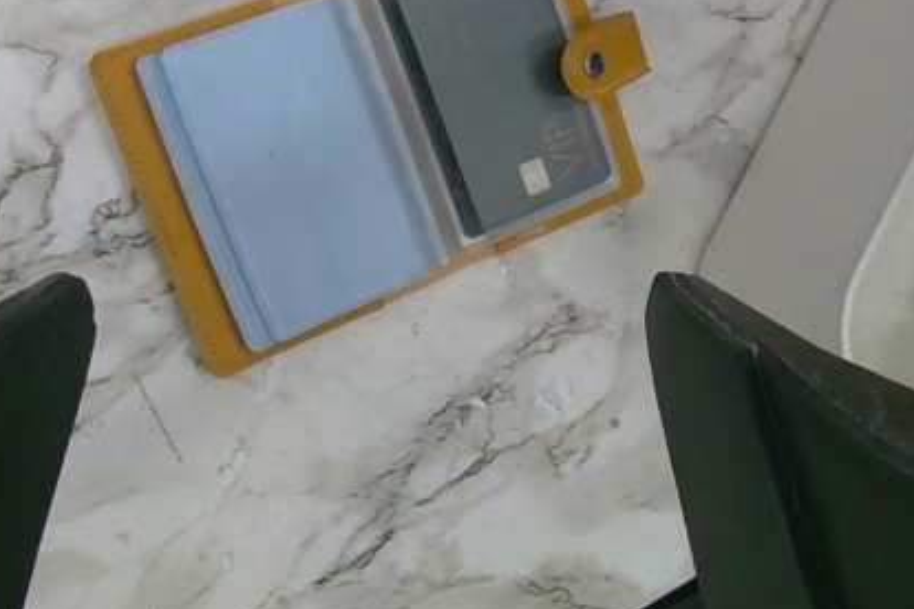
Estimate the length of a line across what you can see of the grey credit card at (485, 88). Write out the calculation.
Real size ≈ 4.9 cm
Edge pixels: (422, 112), (559, 62)
Size in pixels = √((559 − 422)² + (112 − 62)²) = 146 px
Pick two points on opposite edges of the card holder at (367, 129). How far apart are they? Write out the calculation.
Real size ≈ 16.3 cm
Edge pixels: (150, 219), (637, 29)
Size in pixels = √((637 − 150)² + (219 − 29)²) = 523 px
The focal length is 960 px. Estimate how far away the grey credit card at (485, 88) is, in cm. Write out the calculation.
Distance from the camera = focal length × real size ÷ size in pixels = 960 × 4.9 ÷ 146 = 32.2 cm
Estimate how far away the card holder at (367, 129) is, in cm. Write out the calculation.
Distance from the camera = focal length × real size ÷ size in pixels = 960 × 16.3 ÷ 523 = 29.9 cm
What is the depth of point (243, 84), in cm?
28.4
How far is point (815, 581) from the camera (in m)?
0.091
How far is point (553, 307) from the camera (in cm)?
33.2
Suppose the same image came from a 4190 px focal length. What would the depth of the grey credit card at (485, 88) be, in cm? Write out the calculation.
Distance from the camera = focal length × real size ÷ size in pixels = 4190 × 4.9 ÷ 146 = 140.6 cm
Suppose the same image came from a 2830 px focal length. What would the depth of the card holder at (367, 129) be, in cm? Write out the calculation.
Distance from the camera = focal length × real size ÷ size in pixels = 2830 × 16.3 ÷ 523 = 88.2 cm
